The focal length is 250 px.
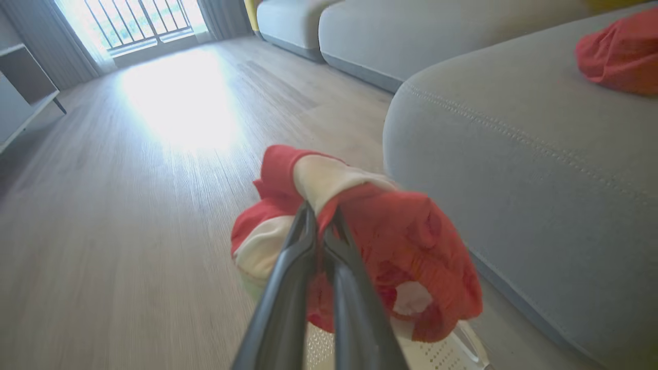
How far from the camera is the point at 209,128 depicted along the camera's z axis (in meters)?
1.212

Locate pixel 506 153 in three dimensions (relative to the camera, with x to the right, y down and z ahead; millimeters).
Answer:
(242, -32, 336)

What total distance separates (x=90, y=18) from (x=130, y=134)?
198.3cm

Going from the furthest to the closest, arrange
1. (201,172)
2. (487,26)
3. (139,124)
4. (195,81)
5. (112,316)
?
(195,81), (139,124), (201,172), (487,26), (112,316)

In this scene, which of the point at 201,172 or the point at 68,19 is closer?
the point at 201,172

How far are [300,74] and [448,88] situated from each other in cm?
132.1

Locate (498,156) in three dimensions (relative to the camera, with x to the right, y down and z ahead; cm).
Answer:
(23.8, -2.8, 34.6)

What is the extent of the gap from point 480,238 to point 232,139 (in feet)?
3.280

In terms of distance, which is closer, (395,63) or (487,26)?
(487,26)

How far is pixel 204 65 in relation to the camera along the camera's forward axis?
6.849 ft

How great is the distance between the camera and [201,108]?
141.2 cm

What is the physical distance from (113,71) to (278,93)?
221.7cm

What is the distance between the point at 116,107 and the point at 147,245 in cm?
144.1

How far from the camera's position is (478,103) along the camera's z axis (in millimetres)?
380

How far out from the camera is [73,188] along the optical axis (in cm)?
100.0

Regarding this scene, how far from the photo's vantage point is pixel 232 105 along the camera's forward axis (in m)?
1.385

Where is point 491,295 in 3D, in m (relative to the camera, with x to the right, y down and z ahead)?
(0.329, 0.238, 0.494)

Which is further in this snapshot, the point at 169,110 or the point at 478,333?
the point at 169,110

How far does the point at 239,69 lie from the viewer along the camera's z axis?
6.030ft

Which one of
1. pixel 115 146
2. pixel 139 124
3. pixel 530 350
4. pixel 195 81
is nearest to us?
pixel 530 350

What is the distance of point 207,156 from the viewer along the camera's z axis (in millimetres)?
1023

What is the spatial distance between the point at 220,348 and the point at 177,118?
1233 millimetres

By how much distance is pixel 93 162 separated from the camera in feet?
3.727
